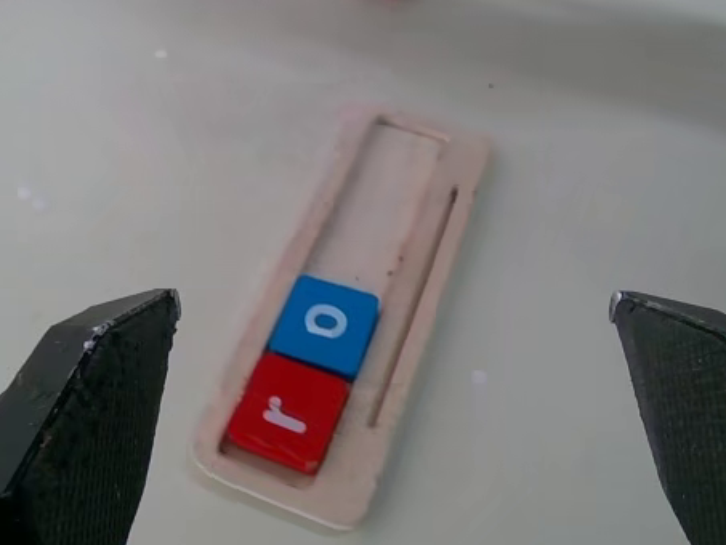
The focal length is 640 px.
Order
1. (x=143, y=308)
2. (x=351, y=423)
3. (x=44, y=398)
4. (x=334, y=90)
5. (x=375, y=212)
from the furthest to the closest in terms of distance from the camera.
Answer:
1. (x=334, y=90)
2. (x=375, y=212)
3. (x=351, y=423)
4. (x=143, y=308)
5. (x=44, y=398)

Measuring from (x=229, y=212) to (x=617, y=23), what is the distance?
0.730 ft

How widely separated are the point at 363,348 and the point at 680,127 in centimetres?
18.6

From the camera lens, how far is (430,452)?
20.4 cm

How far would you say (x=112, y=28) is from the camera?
29.7cm

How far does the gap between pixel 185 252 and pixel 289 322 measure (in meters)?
0.05

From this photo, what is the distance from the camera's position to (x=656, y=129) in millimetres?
286

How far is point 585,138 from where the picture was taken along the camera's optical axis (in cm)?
27.9

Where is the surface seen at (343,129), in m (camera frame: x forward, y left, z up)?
(0.273, 0.009, 0.062)

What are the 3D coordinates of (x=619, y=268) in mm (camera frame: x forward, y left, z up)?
(244, -98, 2)

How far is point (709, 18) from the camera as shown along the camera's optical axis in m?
0.33

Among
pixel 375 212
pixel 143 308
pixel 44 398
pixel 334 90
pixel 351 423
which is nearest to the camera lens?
pixel 44 398

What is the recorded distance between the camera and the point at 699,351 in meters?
0.08

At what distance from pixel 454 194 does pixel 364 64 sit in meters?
0.09

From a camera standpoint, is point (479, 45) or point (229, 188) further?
point (479, 45)

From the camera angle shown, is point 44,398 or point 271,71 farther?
point 271,71

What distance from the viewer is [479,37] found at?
311mm

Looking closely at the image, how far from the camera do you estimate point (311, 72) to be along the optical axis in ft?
0.95

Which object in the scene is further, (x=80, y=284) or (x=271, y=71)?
(x=271, y=71)

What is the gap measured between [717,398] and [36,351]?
0.264ft

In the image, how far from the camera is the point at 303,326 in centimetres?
21.3

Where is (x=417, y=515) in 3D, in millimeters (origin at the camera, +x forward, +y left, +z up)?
(193, -16, -74)
